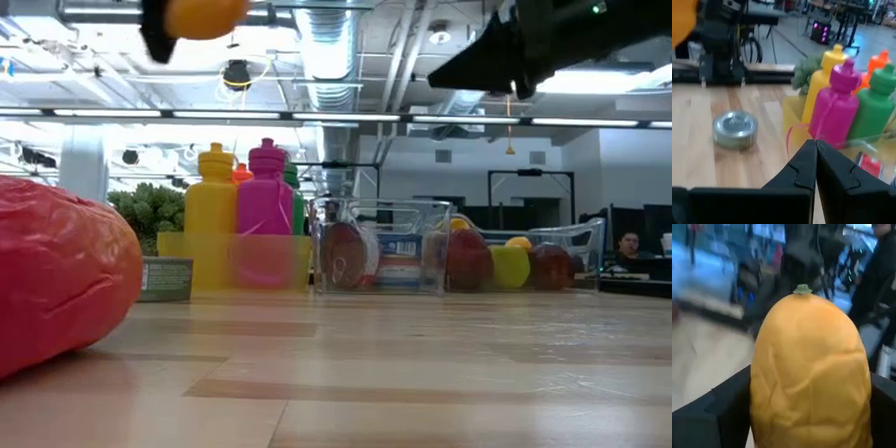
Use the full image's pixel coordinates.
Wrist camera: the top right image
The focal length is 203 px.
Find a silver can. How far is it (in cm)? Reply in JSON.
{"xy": [735, 129], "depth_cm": 37.8}
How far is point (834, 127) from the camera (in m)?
0.335
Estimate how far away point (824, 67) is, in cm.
38.9
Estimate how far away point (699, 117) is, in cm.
44.1
